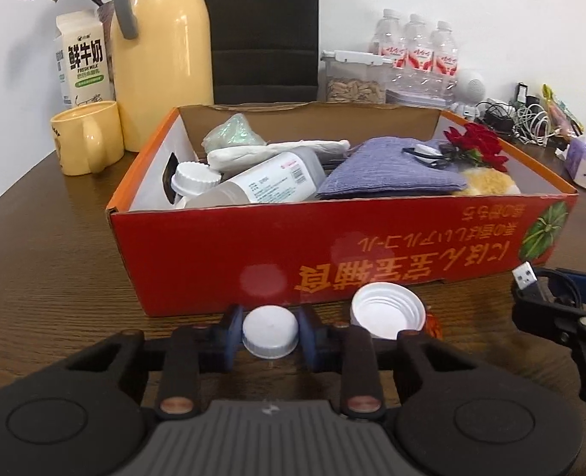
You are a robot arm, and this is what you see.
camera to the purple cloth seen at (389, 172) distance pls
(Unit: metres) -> About 0.212 metres.
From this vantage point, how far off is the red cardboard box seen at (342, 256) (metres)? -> About 0.161 metres.
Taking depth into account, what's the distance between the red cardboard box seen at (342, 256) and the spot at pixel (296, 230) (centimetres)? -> About 3.1 centimetres.
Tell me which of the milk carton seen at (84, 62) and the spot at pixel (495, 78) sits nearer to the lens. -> The milk carton seen at (84, 62).
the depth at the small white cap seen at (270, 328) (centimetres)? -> About 14.4 centimetres.
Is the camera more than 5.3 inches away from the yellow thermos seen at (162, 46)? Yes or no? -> Yes.
